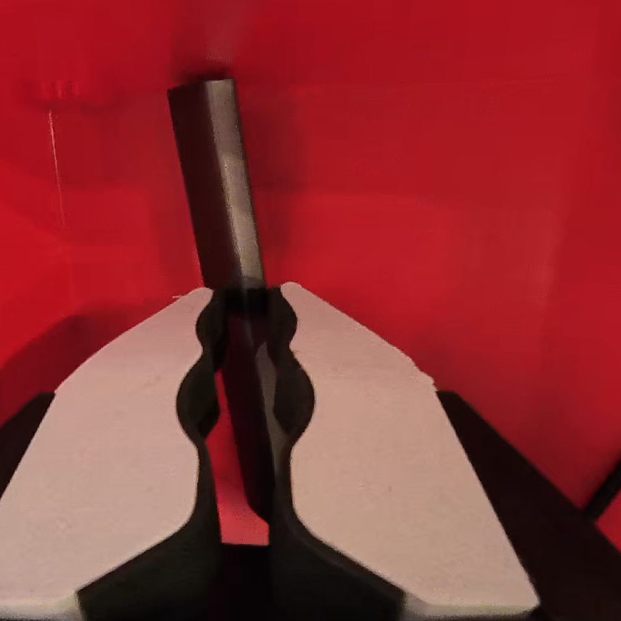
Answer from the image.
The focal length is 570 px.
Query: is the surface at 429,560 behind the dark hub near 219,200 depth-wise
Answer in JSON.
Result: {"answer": false}
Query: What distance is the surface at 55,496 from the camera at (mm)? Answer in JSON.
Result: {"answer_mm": 71}
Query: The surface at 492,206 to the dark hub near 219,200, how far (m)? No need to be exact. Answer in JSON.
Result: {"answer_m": 0.08}
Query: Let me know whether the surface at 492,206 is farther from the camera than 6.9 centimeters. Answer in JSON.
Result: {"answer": true}
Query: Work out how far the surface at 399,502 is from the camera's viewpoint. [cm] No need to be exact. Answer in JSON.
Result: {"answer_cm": 7}
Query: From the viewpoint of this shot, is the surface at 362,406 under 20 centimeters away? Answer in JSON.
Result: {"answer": true}
